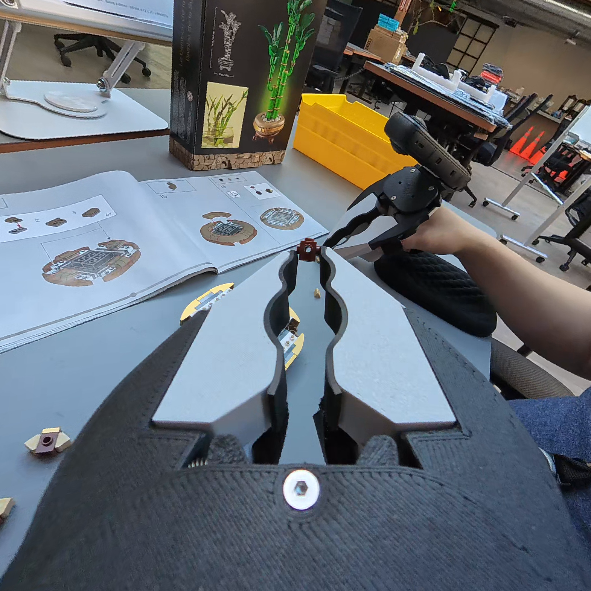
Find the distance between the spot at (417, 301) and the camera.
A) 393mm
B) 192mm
A)
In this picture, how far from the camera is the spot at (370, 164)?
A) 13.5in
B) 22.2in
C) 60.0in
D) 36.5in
B)
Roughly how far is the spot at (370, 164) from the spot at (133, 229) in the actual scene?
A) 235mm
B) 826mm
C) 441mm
C)
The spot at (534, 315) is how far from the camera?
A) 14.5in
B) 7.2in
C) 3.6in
A)
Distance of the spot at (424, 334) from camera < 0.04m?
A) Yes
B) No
B)
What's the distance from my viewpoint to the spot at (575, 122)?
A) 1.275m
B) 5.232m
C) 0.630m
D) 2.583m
D)
